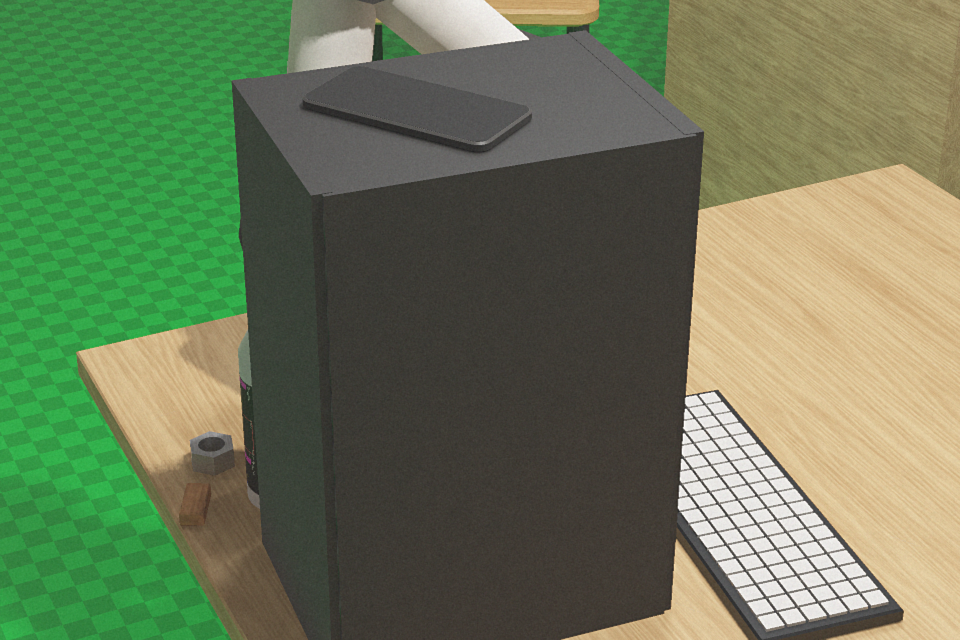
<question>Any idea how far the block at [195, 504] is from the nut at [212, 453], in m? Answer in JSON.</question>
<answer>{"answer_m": 0.07}</answer>
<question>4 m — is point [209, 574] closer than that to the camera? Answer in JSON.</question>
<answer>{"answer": true}</answer>
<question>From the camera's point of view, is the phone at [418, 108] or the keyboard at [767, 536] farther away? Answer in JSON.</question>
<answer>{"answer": "keyboard"}</answer>
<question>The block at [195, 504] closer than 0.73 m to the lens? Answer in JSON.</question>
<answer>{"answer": false}</answer>
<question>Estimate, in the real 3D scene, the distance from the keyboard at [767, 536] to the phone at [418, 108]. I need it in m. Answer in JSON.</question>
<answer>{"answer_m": 0.52}</answer>
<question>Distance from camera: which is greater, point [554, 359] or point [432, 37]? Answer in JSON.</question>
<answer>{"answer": "point [432, 37]"}</answer>
